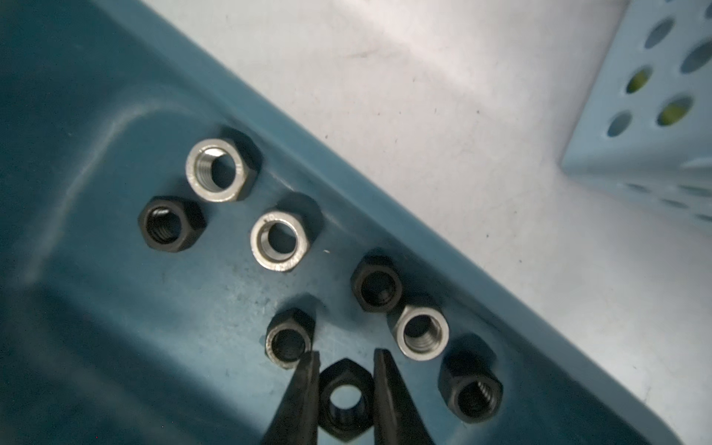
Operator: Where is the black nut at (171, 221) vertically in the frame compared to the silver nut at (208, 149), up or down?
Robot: down
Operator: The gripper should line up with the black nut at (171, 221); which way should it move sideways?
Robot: left
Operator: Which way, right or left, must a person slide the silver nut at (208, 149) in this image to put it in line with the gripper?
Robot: right
